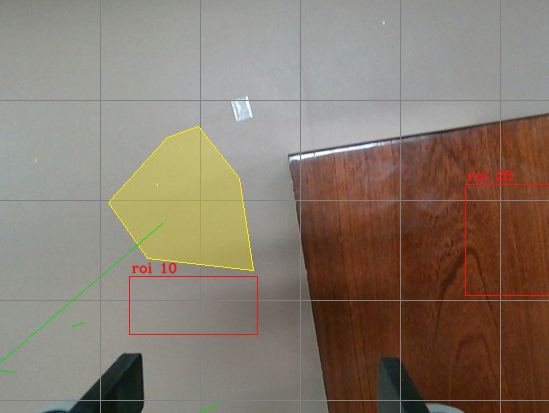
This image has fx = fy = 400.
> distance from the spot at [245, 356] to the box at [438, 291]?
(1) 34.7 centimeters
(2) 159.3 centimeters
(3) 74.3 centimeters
(1)
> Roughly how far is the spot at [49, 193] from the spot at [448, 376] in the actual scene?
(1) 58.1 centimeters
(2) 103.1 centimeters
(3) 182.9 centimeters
(1)
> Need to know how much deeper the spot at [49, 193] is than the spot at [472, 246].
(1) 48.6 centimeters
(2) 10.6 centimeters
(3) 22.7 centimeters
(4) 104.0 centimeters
(3)
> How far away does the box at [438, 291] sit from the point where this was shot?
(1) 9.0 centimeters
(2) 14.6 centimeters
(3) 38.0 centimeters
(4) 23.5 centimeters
(3)
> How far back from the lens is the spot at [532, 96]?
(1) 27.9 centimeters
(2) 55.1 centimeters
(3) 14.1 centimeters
(2)
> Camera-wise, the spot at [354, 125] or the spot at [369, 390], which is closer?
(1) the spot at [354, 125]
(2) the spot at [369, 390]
(2)
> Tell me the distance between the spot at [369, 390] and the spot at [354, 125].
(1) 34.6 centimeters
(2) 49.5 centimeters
(1)
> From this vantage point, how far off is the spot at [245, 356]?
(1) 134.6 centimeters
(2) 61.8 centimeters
(2)
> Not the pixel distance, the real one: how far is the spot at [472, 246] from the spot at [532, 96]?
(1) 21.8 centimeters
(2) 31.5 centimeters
(2)
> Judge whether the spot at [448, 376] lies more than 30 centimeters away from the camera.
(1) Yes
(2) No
(1)
